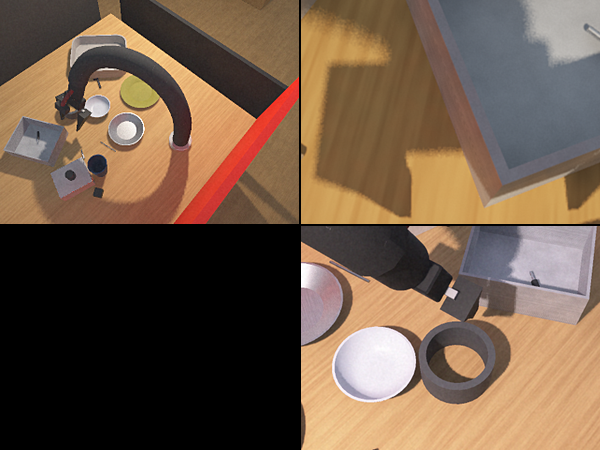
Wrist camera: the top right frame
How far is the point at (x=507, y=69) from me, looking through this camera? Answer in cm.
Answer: About 20.1 centimeters.
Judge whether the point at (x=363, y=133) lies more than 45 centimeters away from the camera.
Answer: no
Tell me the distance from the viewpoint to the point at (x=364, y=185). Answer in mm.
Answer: Roughly 182 millimeters.
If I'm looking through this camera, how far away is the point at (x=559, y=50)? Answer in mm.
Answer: About 205 millimeters.
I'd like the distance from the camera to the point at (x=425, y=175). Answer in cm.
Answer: About 18.3 centimeters.
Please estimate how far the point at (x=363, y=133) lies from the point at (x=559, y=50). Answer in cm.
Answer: That's roughly 11.8 centimeters.
